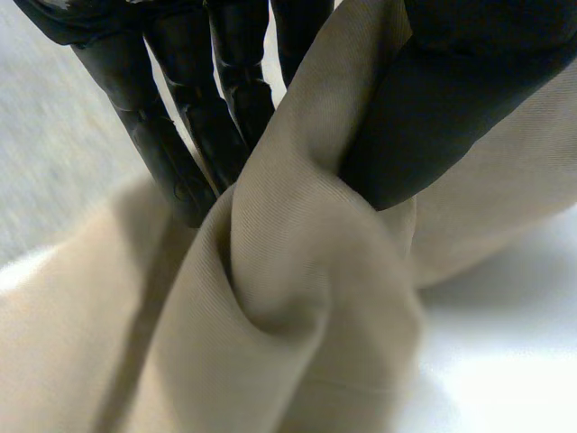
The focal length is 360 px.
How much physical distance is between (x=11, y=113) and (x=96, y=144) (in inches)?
4.73

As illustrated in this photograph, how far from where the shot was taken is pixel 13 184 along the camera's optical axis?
56.0 centimetres

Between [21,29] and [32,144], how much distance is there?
0.168 m

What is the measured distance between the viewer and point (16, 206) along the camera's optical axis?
22.37 inches

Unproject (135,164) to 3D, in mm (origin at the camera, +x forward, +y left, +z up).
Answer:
(642, 280, 100)

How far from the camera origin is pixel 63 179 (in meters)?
0.592

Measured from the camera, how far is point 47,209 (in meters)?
0.590

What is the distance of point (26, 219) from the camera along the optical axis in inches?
22.81

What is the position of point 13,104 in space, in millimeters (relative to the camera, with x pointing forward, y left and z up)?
(537, 421, 177)

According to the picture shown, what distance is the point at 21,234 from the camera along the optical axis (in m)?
0.581

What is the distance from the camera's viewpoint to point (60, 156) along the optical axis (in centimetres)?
58.2

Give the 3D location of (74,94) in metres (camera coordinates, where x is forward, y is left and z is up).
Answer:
(0.571, 0.350, 0.204)

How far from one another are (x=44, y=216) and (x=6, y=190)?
0.064 m

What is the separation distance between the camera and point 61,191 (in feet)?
1.951

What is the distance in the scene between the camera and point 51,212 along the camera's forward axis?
595 millimetres

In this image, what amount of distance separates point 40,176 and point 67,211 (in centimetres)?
7.0

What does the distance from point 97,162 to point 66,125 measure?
7.4cm
